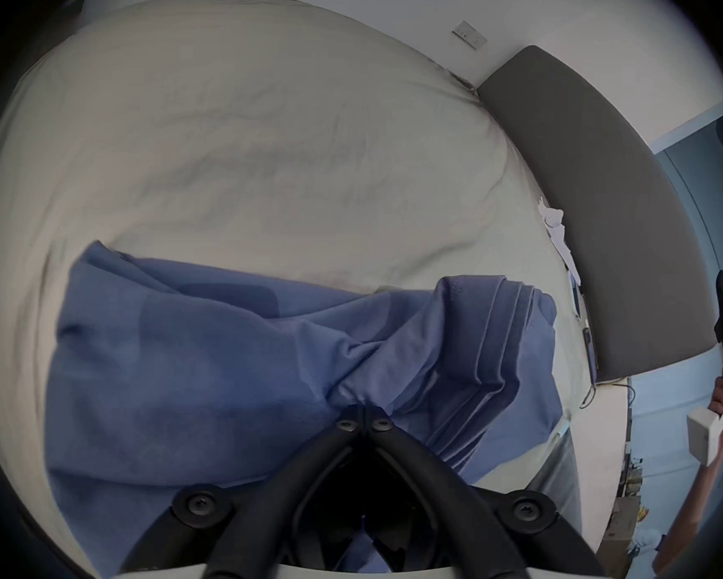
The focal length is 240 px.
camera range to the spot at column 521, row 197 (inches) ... 17.8
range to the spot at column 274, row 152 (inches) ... 6.0
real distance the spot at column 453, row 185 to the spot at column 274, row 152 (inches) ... 8.5
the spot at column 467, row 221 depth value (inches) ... 9.9
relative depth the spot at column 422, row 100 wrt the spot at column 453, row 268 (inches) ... 5.9
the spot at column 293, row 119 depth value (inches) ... 6.8
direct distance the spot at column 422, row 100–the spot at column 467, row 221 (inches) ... 12.0
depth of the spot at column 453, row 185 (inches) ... 10.5
